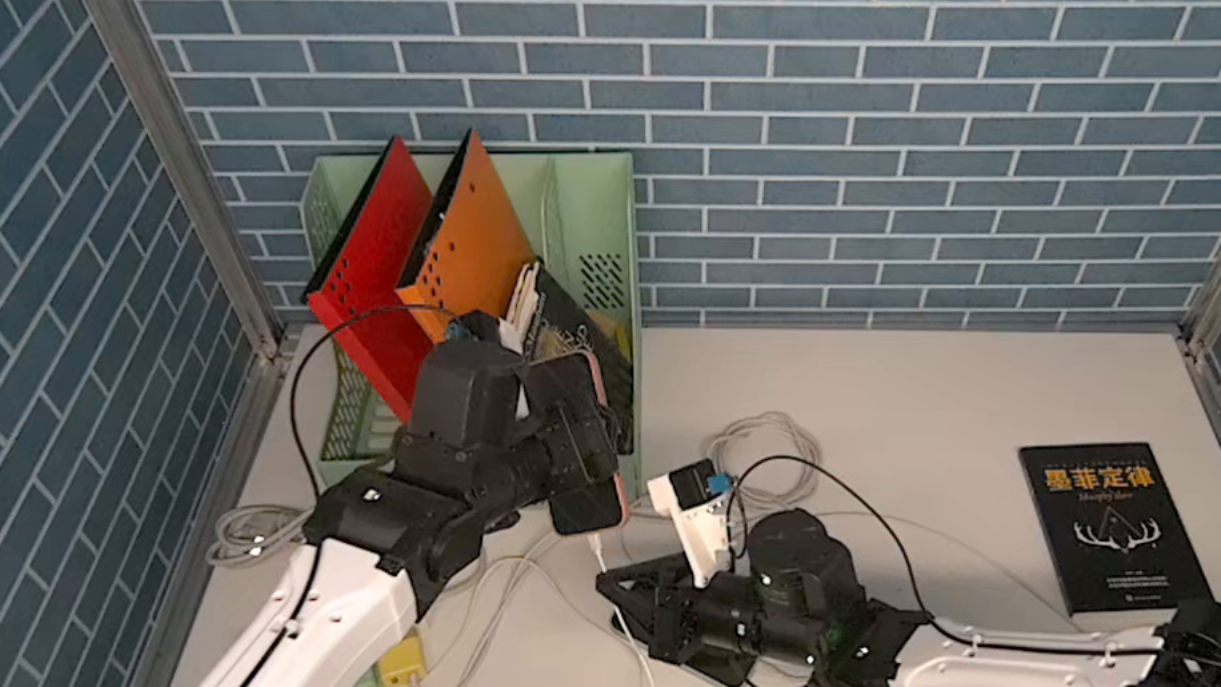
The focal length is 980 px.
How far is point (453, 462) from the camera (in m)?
0.590
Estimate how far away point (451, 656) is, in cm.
95.4
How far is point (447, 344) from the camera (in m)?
0.622
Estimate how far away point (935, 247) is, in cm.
117.9
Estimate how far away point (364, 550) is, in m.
0.532
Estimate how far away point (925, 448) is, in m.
1.105
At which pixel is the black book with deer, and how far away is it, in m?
(1119, 492), 1.062 m
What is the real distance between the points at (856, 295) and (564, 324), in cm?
41.7
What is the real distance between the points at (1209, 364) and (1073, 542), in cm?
41.4
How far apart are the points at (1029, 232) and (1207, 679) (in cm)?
72.7
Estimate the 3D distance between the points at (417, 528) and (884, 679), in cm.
31.6
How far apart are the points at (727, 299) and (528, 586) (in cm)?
45.3
